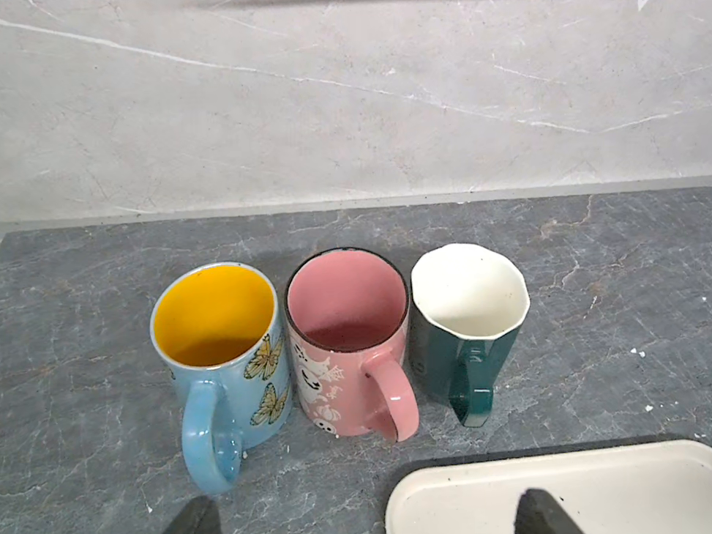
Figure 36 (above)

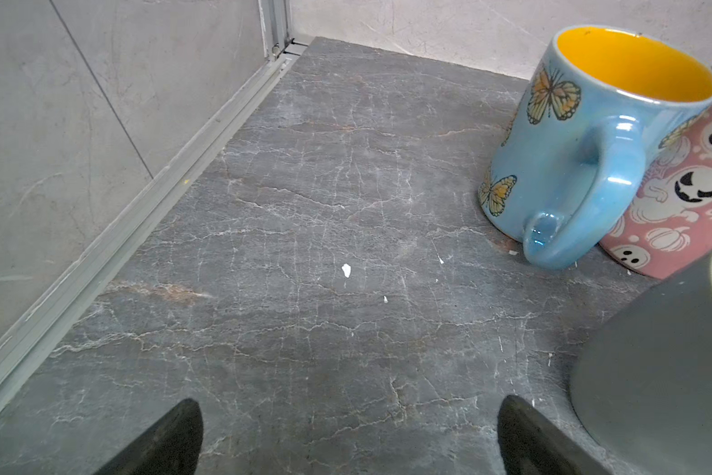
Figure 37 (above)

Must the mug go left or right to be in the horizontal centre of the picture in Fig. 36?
right

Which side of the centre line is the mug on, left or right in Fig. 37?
right

